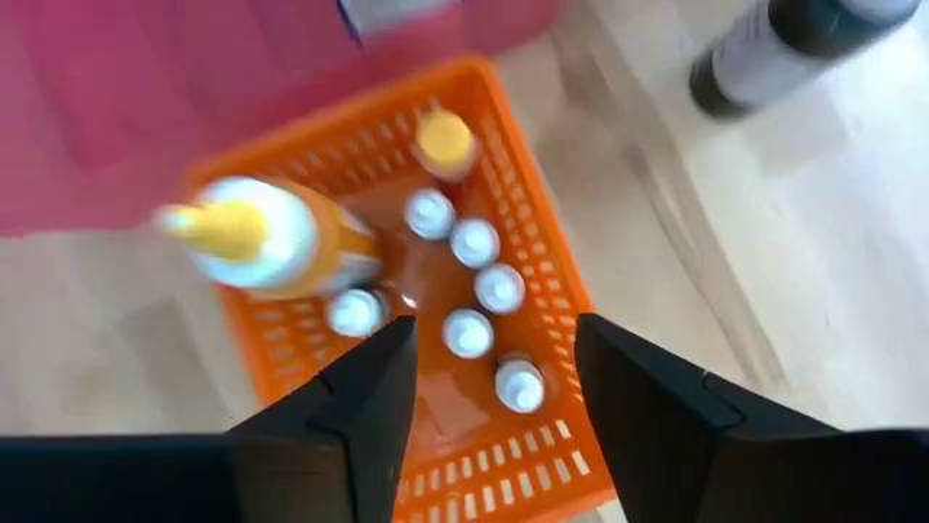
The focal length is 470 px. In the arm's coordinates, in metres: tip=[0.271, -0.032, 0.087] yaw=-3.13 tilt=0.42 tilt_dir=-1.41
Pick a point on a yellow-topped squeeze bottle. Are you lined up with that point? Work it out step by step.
Yellow-topped squeeze bottle: pixel (267, 244)
Where the gripper would land: (501, 313)
Offset right in the picture ≈ -0.057 m
Offset up in the picture ≈ 0.022 m
Picture right, in the arm's axes = (cos(yaw), sin(yaw)) = (cos(-3.13), sin(-3.13)) = (-1.000, -0.012)
Picture up, in the arm's axes = (-sin(yaw), cos(yaw)) = (0.012, -1.000)
Move = offset right · picture right + offset up · picture up = -0.057 · (-1.000, -0.012) + 0.022 · (0.012, -1.000) = (0.057, -0.021) m
New position = tip + move = (0.271, -0.032) + (0.057, -0.021) = (0.328, -0.053) m
Length of the move = √(0.057² + (-0.021)²) = 0.061 m
Lined up (within 0.02 m)? 0.061 ≥ 0.02, so no
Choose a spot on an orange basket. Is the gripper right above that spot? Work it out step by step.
Orange basket: pixel (547, 435)
Where the gripper would land: (501, 313)
Offset right in the picture ≈ 0.018 m
Offset up in the picture ≈ -0.049 m
Picture right, in the arm's axes = (cos(yaw), sin(yaw)) = (cos(-3.13), sin(-3.13)) = (-1.000, -0.012)
Picture up, in the arm's axes = (-sin(yaw), cos(yaw)) = (0.012, -1.000)
Move = offset right · picture right + offset up · picture up = 0.018 · (-1.000, -0.012) + (-0.049) · (0.012, -1.000) = (-0.019, 0.049) m
New position = tip + move = (0.271, -0.032) + (-0.019, 0.049) = (0.252, 0.017) m
Length of the move = √((-0.019)² + 0.049²) = 0.053 m
Lined up (within 0.02 m)? 0.053 ≥ 0.02, so no
